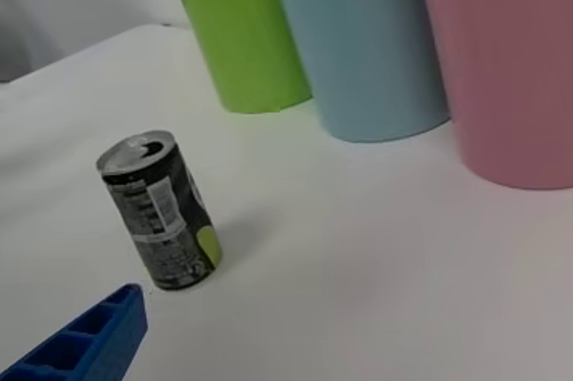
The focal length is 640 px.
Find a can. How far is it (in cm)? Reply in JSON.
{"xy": [160, 211], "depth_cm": 41.2}
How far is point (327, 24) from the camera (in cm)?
52.2
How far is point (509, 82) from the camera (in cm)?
42.0
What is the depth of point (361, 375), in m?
0.34
